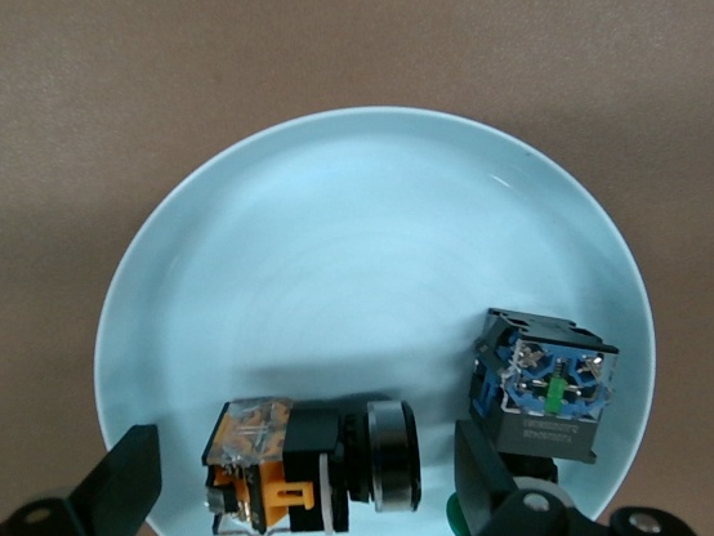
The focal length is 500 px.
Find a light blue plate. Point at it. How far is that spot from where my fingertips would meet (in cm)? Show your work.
Where the fingertips would meet: pixel (310, 432), depth ~ 16.4 cm
Light blue plate: pixel (330, 260), depth ~ 17.2 cm
Ahead = object depth - fingertip depth = 17.2 - 16.4 = 0.8 cm
Right of the fingertips ~ 0.6 cm
Down from the fingertips ~ -5.6 cm
Distance = sqrt(ahead**2 + right**2 + down**2) = sqrt(0.8**2 + 0.6**2 + (-5.6)**2) = 5.7 cm
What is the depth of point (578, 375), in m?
0.154
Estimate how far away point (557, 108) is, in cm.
16.6
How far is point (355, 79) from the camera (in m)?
0.163
